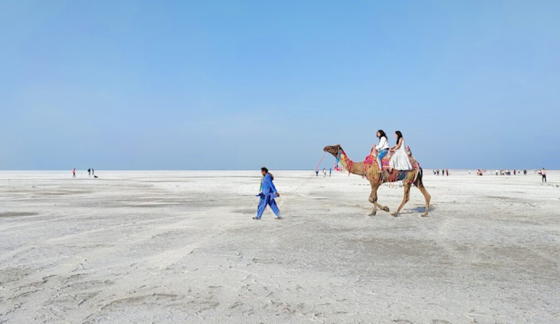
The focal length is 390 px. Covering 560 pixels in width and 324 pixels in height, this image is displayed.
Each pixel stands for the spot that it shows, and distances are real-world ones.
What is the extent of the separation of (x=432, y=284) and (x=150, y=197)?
18457mm

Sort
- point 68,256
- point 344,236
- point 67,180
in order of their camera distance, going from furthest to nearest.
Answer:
point 67,180
point 344,236
point 68,256

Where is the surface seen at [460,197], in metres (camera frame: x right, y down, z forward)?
(9.64, 1.89, 20.83)

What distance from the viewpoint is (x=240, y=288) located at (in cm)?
512

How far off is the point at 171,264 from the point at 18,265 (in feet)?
8.08

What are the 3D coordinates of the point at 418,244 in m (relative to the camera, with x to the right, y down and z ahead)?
(2.89, 1.73, 8.15)

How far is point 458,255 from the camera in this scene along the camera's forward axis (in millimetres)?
7145

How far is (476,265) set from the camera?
6.38m

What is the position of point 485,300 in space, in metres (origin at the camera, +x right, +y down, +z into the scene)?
(2.47, 1.66, 4.66)

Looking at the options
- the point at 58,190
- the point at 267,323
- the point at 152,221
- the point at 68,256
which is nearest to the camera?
the point at 267,323

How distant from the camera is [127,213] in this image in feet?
44.1

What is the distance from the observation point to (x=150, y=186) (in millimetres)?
34375

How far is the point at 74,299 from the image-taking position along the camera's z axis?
15.3 ft

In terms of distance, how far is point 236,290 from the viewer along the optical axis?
5.05 meters

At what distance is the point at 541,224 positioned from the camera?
11.0 meters

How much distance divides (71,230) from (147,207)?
6010 millimetres

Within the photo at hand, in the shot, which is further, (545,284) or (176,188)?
(176,188)

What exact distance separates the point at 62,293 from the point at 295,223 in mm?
7147

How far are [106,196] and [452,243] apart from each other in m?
18.7

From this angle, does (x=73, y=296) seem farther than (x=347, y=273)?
No

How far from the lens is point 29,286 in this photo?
205 inches

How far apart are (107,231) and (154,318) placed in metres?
6.24
